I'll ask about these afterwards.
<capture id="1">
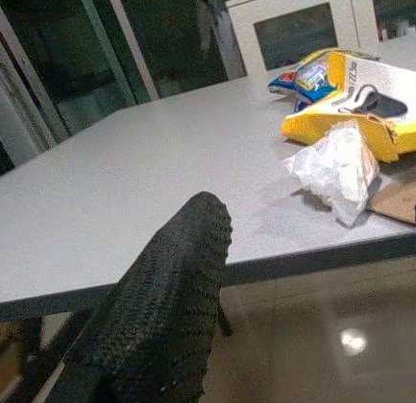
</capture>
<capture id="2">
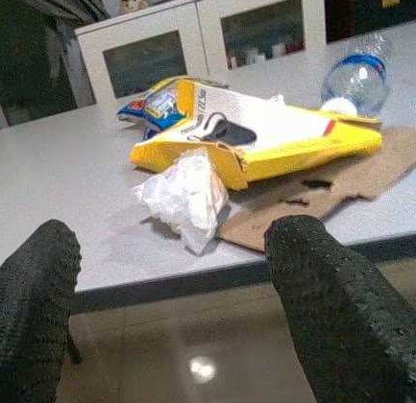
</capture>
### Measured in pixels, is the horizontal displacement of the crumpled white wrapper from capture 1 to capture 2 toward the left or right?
left

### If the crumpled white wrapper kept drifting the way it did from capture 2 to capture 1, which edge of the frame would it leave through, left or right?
right

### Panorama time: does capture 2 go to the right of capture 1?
yes

